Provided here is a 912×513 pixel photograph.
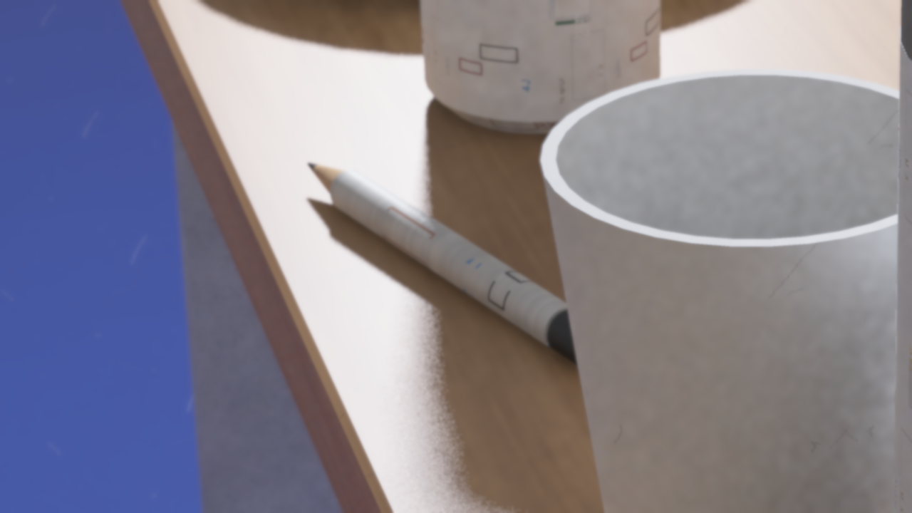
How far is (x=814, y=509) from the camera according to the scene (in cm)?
76.0

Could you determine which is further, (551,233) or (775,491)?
(551,233)

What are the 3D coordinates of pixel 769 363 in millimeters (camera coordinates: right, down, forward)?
(61, 21, 739)

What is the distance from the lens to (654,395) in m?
0.752

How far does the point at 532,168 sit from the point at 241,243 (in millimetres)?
78

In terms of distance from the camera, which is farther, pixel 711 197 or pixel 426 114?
pixel 426 114

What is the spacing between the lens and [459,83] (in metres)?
1.005

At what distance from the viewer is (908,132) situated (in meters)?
0.669

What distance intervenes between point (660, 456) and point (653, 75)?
0.271m

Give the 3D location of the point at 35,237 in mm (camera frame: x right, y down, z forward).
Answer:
(-346, -16, 3131)

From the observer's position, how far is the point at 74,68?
3.452 metres

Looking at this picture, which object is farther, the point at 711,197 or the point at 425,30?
the point at 425,30

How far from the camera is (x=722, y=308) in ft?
2.404

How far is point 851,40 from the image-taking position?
1057 mm

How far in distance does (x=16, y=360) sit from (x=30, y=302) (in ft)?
0.330

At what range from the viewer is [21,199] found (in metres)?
3.199

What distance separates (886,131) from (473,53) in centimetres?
22.8
